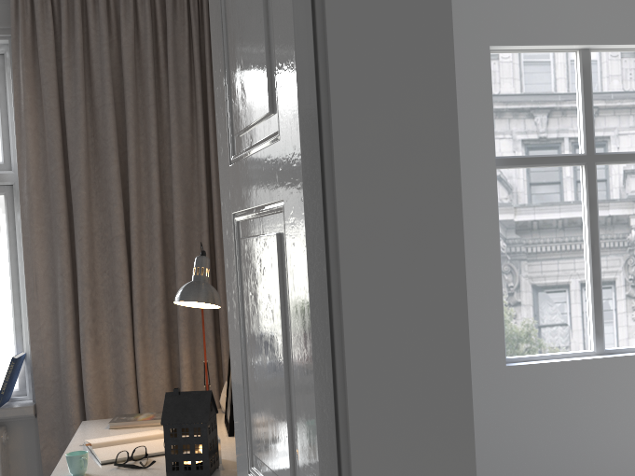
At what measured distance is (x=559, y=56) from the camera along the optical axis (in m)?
7.51

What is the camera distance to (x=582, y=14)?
396 centimetres

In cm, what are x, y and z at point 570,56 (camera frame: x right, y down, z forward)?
(230, -165, 753)

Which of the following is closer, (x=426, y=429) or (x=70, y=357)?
(x=426, y=429)

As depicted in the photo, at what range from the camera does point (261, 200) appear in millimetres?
1672

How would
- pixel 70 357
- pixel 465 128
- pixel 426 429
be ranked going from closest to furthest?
pixel 426 429 → pixel 70 357 → pixel 465 128

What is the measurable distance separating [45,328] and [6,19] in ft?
4.23

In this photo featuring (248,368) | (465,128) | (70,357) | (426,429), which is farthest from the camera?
(465,128)

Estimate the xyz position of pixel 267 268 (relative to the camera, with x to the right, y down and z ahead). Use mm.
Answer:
(-101, 61, 1658)

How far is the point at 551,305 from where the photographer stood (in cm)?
744

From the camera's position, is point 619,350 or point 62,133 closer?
point 62,133

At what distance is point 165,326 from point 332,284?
7.11 feet

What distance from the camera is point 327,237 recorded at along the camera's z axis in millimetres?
1437

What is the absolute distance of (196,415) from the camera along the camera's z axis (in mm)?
2298

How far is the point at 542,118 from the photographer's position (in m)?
7.47

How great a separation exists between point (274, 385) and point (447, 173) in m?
0.55

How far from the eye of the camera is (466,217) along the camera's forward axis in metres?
3.84

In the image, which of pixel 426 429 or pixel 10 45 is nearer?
pixel 426 429

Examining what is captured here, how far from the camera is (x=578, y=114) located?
13.3 ft

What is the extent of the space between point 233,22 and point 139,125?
5.91 ft

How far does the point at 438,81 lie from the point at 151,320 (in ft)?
7.55

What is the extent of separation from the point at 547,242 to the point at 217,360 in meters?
4.67

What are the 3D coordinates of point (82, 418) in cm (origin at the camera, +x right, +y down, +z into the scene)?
(-97, 74, 341)
